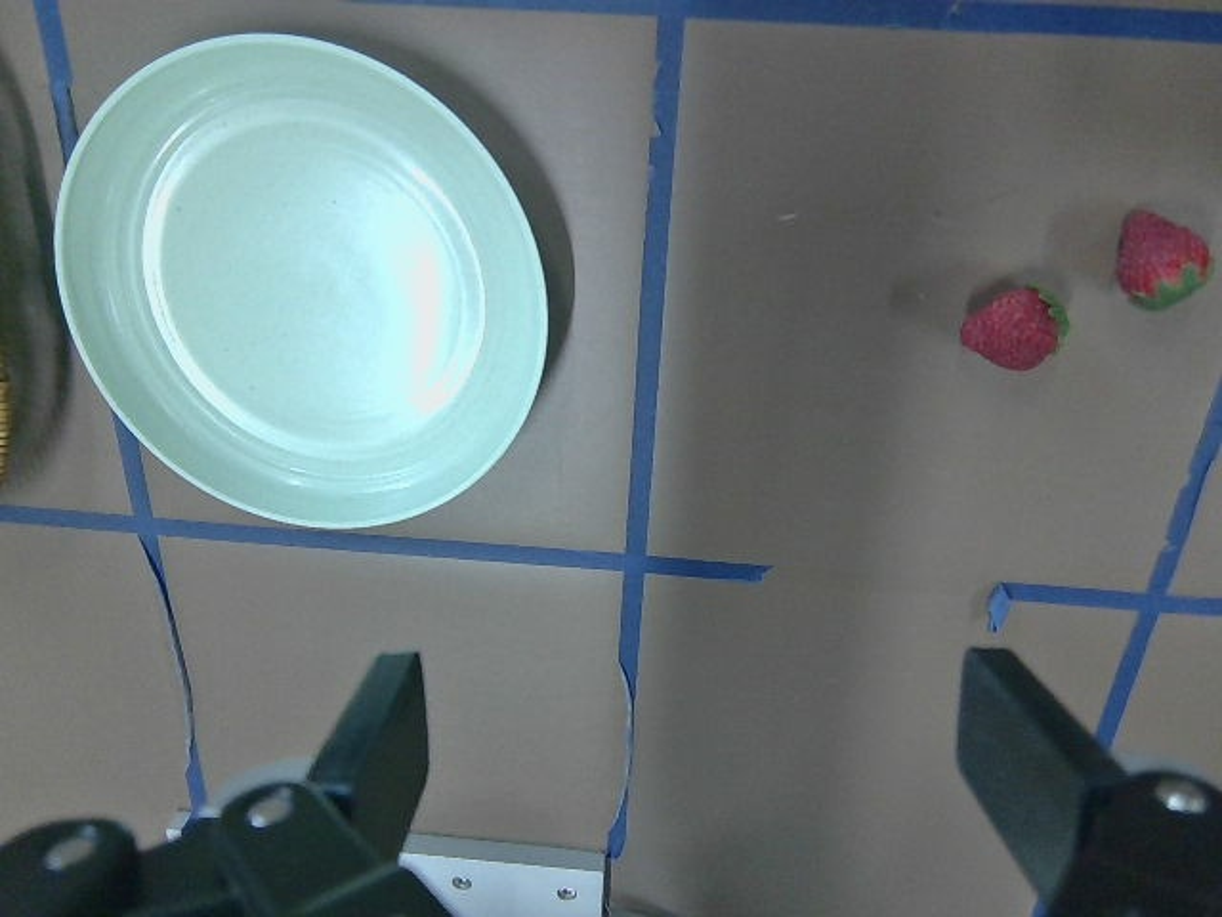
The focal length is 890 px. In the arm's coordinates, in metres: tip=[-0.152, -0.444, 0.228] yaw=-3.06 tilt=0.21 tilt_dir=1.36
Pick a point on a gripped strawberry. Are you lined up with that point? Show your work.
Gripped strawberry: at (1020, 329)
Going straight down, the gripper lands at: (697, 331)
Gap right in the image ~ 0.120 m
Gap up in the image ~ 0.008 m
Image right, in the arm's axes = (cos(yaw), sin(yaw)) = (cos(-3.06), sin(-3.06)) = (-0.997, -0.082)
Image up, in the arm's axes = (-sin(yaw), cos(yaw)) = (0.082, -0.997)
Move = gap right * image right + gap up * image up = 0.120 * (-0.997, -0.082) + 0.008 * (0.082, -0.997) = (-0.119, -0.018) m
Goal = tip + move = (-0.152, -0.444) + (-0.119, -0.018) = (-0.271, -0.462) m
Length of the move = sqrt((-0.119)**2 + (-0.018)**2) = 0.120 m
Lined up (within 0.02 m)? 0.120 >= 0.02, so no
